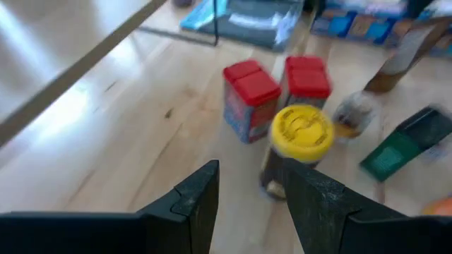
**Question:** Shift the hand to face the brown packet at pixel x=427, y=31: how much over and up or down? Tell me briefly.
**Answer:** Slide 23.4 centimetres to the right and 7.3 centimetres up.

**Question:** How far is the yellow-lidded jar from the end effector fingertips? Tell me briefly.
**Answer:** Around 8.7 centimetres to the yellow-lidded jar.

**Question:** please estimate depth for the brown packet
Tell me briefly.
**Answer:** About 27.7 centimetres from the camera.

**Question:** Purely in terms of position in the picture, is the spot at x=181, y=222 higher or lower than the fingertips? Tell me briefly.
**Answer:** In the picture, the spot at x=181, y=222 appears lower than the fingertips.

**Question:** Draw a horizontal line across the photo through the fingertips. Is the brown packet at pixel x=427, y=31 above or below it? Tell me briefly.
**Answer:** The brown packet at pixel x=427, y=31 appears above the fingertips in the photo.

